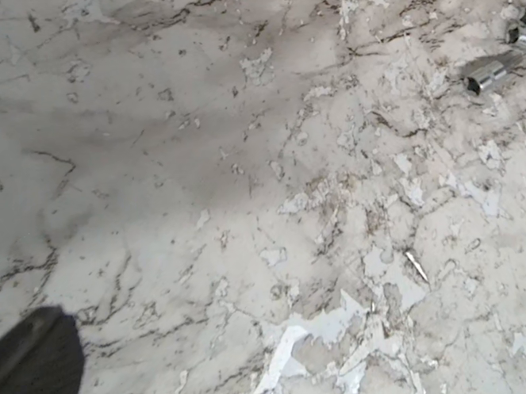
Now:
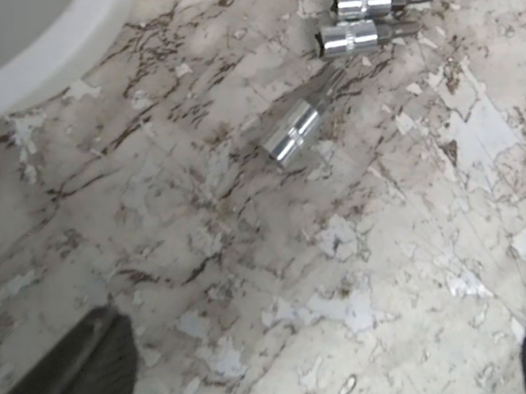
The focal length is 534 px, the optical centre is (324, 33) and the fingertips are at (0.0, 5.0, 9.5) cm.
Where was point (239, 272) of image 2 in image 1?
[433, 145]
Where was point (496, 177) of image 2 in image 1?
out of view
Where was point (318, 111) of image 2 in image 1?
[503, 73]
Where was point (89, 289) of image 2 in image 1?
[355, 113]
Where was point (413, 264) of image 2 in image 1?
out of view
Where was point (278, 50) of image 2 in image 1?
[485, 29]
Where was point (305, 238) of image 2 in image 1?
[473, 145]
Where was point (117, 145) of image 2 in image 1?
[389, 40]
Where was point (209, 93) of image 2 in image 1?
[443, 35]
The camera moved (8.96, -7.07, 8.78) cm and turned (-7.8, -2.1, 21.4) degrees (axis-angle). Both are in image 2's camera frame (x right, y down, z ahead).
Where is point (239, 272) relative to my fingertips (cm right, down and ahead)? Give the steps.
In image 1: (433, 145)
Lens distortion: small
With the camera's turn undone = (433, 145) rotated by (7.8, 2.1, -21.4) degrees = (471, 23)
Shift in y = 23 − 272 = -249 px
Pixels from centre = 23 − 33 = -10 px
Depth = (focal length × move down − pixels from centre × move ahead) ÷ shift = (534 × (-7.07) − (-10) × 8.78) ÷ (-249) = (-3775.38 − (-87.8)) ÷ (-249) = -3687.58 ÷ (-249) = 14.8 cm
Right of the camera ≈ -2.4 cm
Down from the camera ≈ 6.2 cm
Offset = (right, down, depth) − fingertips = (-2.4, 6.2, 14.8) − (0.0, 5.0, 9.5) = (-2.4, 1.2, 5.3) cm
Would the fingertips close on that exact spot? no
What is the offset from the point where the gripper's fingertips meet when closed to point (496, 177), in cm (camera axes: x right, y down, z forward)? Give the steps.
In image 1: out of view, so can't triangulate
Depth ≈ 17.4 cm
Right of the camera ≈ 5.6 cm
Down from the camera ≈ 4.4 cm
Offset = (right, down, depth) − fingertips = (5.6, 4.4, 17.4) − (0.0, 5.0, 9.5) = (5.6, -0.6, 7.9) cm
Would the fingertips close on that exact spot? no
